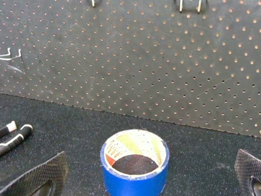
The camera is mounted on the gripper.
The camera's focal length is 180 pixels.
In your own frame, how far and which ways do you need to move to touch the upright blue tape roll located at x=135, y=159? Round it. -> left: 0.03 m; down: 0.16 m; forward: 0.14 m
